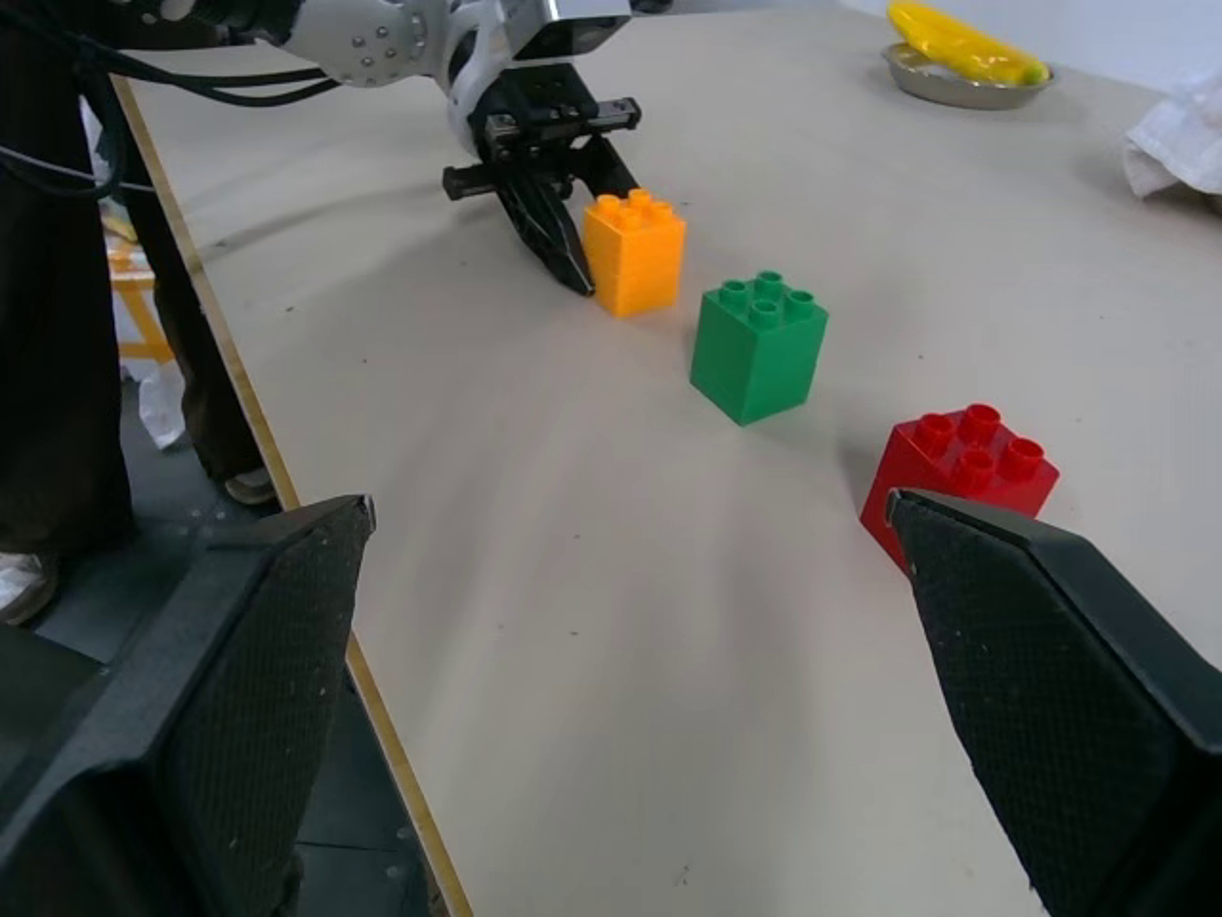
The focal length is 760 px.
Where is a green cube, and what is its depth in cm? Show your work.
Location: (757, 346)
Endpoints: (695, 333), (815, 363)
Size in pixels = √((815 − 695)² + (363 − 333)²) = 124 px
True size ≈ 4.4 cm
Distance = focal length × true size ÷ size in pixels = 760 × 4.4 ÷ 124 = 27.0 cm
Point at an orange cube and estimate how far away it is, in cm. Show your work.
Location: (634, 251)
Endpoints: (633, 188), (633, 316)
Size in pixels = 316 − 188 = 128 px
True size ≈ 5.2 cm
Distance = focal length × true size ÷ size in pixels = 760 × 5.2 ÷ 128 = 30.9 cm
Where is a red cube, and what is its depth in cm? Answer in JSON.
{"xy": [963, 480], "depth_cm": 19.7}
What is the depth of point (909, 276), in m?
0.360
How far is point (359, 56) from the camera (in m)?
0.355
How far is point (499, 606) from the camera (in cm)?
20.3
